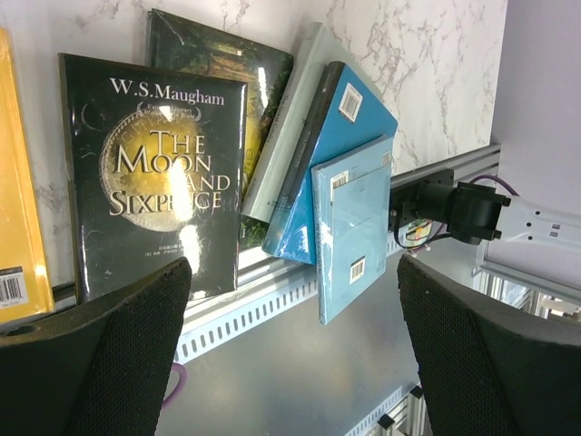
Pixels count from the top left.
If x runs from the photo's left edge rightward, is the black book at <156, 135>'s x minus the grey-green book at <321, 49>'s x positive? Answer: no
Would the black book at <156, 135> have to move rightward in the image to sit directly above or below the teal book at <351, 182>? Answer: yes
In pixel coordinates where y counts downward from the top row, which of the grey-green book at <321, 49> or the teal book at <351, 182> has the larger y value? Answer: the teal book
